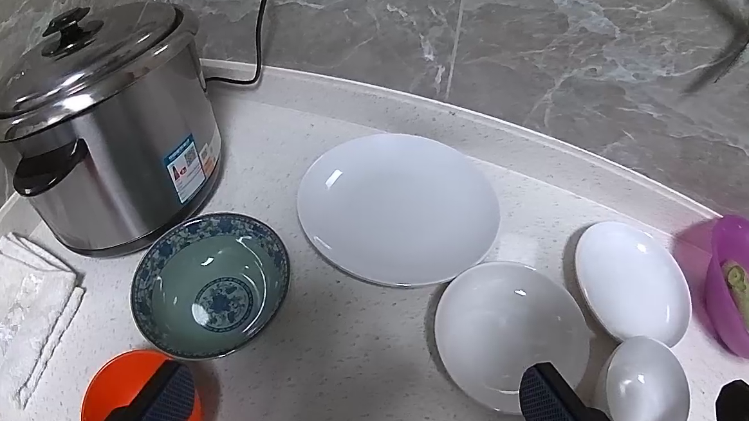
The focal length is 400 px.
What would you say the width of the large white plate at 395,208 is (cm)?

25.8 cm.

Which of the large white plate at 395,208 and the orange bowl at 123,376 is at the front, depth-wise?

The orange bowl.

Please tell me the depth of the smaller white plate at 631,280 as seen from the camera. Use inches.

18.1 in.

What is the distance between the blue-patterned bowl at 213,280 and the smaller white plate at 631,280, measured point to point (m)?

0.536 m.

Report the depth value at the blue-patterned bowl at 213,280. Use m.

0.408 m.

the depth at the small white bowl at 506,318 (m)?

0.431 m.

